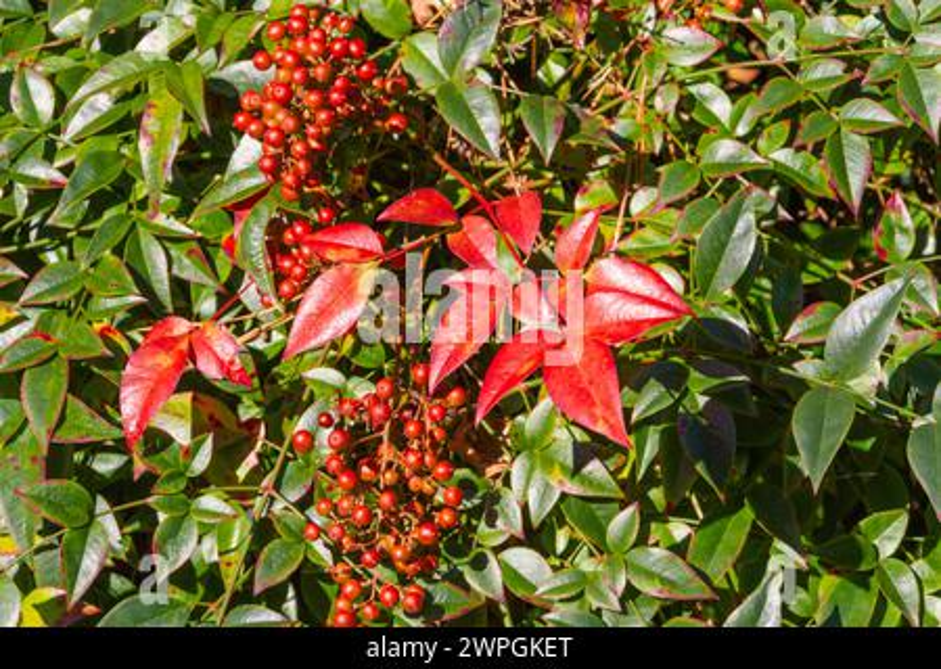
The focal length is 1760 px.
Say whether the cluster of red berries seen at column 385, row 494 is located less than 35 inches from the camera that shot this. (Y/N) Answer: Y
Say whether the green leaf seen at column 159, row 143 is located less than 60 inches from the camera that shot this. (Y/N) Answer: Y
Say whether the pointed leaflet seen at column 153, row 375 is located less than 34 inches from the camera that shot this. (Y/N) Answer: Y
Say whether the surface at column 396, row 366 is located less than 10 inches from the camera that shot this. (Y/N) Answer: N
Say whether the surface at column 116, row 283 is located less than 30 inches from the camera that shot this. (Y/N) Answer: Y
Say whether the surface at column 883, row 312 is located less than 9 inches from the camera that shot this. (Y/N) Answer: N
I'm wondering how far the pointed leaflet seen at column 153, row 375 is from the cluster of red berries seen at column 385, row 494. Give it in inches. Answer: 3.3 inches
Using depth, how far is the green leaf seen at column 159, row 143 from the surface at column 396, row 366? Give it in inches. Answer: 4.4 inches
